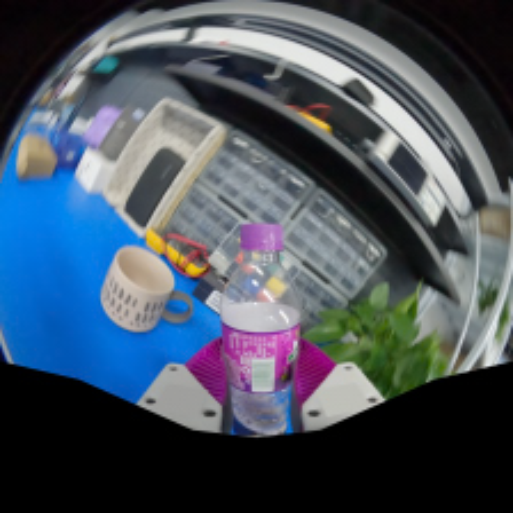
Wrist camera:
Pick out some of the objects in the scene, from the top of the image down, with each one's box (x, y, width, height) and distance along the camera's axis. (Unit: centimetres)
- clear plastic organizer box: [199, 131, 117, 93]; 50.0 cm
- clear plastic organizer box: [158, 181, 85, 73]; 53.4 cm
- clear plastic organizer box: [284, 190, 103, 108]; 50.6 cm
- beige mug: [101, 245, 91, 87]; 28.8 cm

